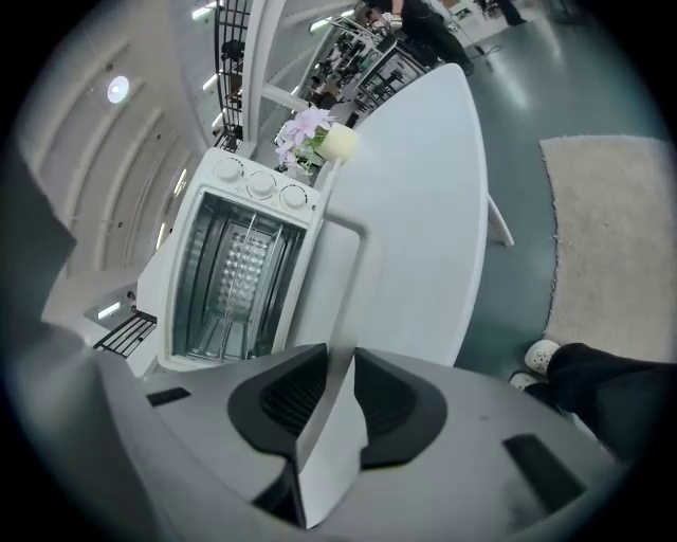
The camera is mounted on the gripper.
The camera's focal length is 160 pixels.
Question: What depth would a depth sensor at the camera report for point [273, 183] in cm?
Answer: 25.7

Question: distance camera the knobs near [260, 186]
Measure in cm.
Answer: 24.6

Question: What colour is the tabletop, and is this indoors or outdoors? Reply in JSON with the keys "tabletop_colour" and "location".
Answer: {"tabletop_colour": "white", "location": "indoors"}

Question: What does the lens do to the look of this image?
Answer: It gives a wide fisheye view, with curved distortion and dark corners.

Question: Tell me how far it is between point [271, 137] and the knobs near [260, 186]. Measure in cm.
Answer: 796.4

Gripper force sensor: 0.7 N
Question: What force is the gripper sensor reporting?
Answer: The gripper force sensor reads 0.7 N.

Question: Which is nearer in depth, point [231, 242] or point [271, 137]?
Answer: point [231, 242]

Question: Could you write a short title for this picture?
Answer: Gripper Beside a Toaster Oven

